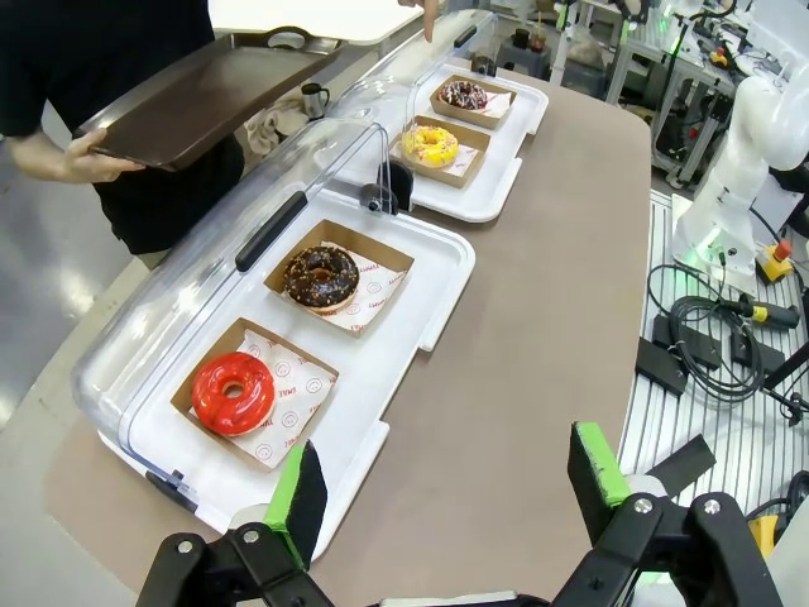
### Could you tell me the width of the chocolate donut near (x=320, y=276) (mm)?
I'd say 94 millimeters.

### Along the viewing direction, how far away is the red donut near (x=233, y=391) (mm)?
Maybe 474 millimeters.

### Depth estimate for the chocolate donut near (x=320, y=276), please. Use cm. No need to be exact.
Its depth is about 58 centimeters.

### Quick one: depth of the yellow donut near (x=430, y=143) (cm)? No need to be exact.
Looks like 80 centimeters.

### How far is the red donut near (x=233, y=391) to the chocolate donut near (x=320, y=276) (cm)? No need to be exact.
Roughly 19 centimeters.

